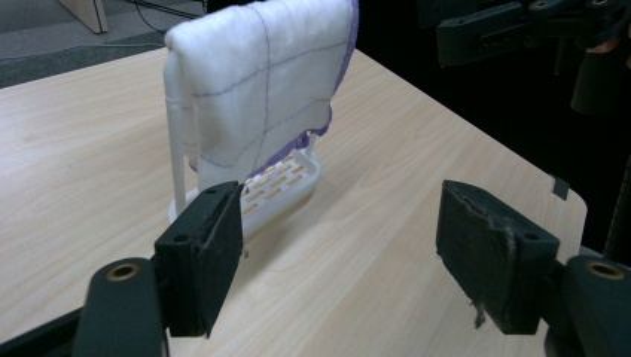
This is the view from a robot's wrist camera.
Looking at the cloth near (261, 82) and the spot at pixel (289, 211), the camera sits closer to the cloth near (261, 82).
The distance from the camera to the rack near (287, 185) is 345 mm.
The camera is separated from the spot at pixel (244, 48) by 164 mm.
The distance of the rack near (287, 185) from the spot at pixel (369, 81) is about 291 mm.
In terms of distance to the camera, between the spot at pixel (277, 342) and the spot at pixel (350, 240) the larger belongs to the spot at pixel (350, 240).
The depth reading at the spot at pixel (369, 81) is 545 mm.
